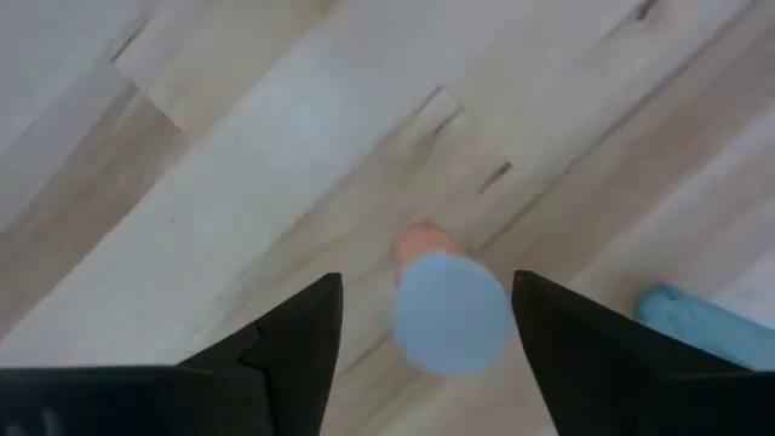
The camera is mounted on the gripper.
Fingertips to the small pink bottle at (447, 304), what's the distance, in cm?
2.5 centimetres
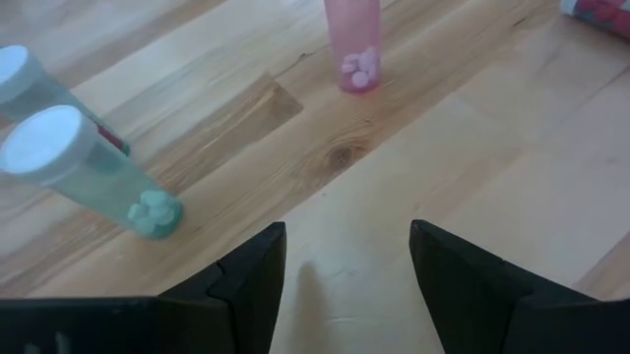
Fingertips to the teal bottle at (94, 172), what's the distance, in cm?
8.7 centimetres
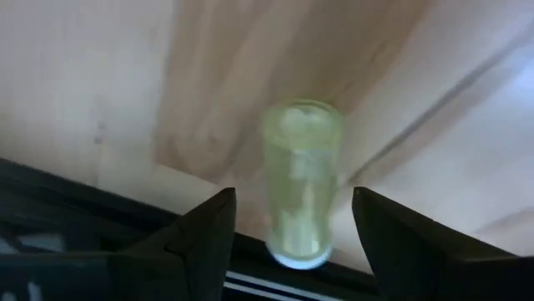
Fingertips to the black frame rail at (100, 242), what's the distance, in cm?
8.4 centimetres
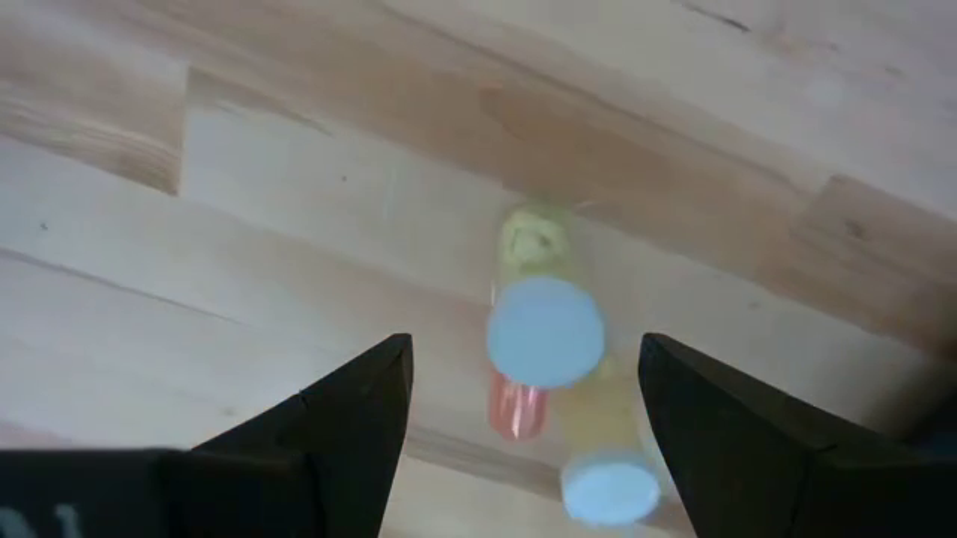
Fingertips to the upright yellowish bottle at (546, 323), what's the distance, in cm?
0.8 centimetres
